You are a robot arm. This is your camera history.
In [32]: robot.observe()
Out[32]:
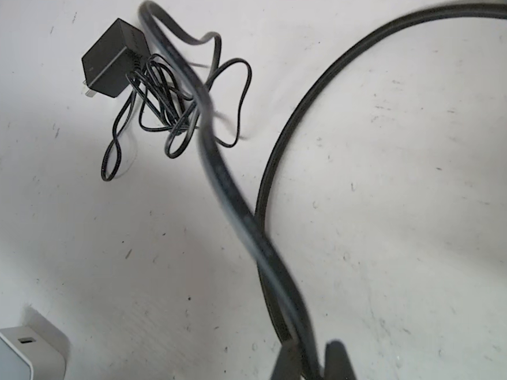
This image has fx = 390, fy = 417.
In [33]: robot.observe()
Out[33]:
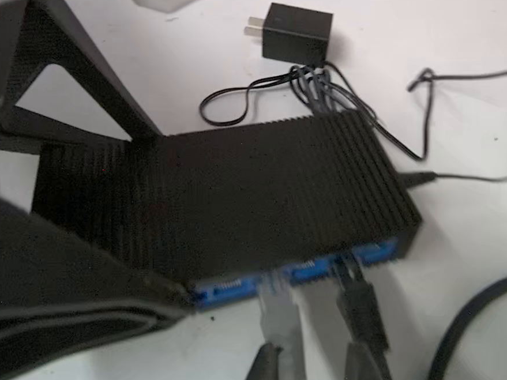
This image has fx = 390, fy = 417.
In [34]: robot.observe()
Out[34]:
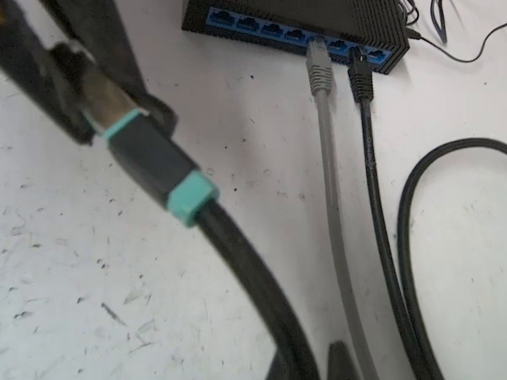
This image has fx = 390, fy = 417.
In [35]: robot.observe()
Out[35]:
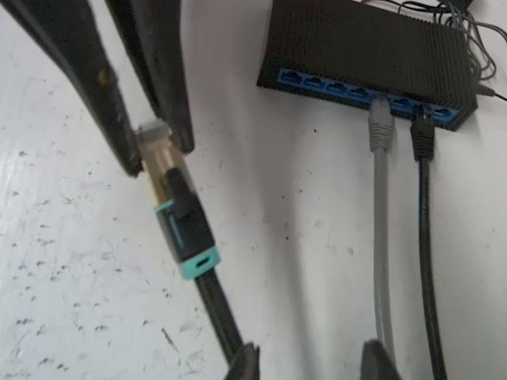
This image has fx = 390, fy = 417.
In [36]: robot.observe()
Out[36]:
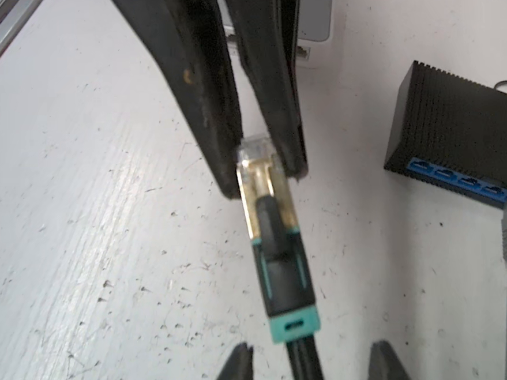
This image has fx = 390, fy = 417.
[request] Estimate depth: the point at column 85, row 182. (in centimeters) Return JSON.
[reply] {"result_cm": 22.7}
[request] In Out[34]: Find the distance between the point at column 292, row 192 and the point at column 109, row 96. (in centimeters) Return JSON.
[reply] {"result_cm": 13.0}
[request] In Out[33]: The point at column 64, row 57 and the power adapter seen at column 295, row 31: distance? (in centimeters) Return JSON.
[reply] {"result_cm": 16.5}
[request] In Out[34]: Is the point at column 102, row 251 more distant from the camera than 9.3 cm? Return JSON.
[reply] {"result": true}
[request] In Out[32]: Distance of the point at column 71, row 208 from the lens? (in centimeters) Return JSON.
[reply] {"result_cm": 35.7}
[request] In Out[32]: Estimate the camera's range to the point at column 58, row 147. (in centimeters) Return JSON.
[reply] {"result_cm": 38.6}
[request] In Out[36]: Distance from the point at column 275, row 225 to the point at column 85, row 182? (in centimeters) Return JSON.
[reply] {"result_cm": 16.7}
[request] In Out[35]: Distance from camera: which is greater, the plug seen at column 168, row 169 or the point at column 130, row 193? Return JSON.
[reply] {"result": "point at column 130, row 193"}
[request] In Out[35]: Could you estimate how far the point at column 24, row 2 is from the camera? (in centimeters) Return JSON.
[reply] {"result_cm": 8.8}
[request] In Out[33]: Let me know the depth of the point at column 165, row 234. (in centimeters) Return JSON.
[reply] {"result_cm": 15.1}
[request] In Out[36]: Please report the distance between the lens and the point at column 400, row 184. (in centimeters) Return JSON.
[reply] {"result_cm": 22.8}
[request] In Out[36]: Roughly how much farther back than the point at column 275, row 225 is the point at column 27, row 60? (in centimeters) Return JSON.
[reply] {"result_cm": 17.2}
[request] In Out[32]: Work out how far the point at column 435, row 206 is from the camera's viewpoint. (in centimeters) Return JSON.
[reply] {"result_cm": 17.6}
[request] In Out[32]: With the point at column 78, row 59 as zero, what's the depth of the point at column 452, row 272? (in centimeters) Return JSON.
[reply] {"result_cm": -22.6}
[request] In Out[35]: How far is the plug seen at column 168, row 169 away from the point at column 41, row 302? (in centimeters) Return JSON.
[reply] {"result_cm": 10.4}
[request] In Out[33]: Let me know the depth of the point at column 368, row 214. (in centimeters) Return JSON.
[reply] {"result_cm": 15.3}
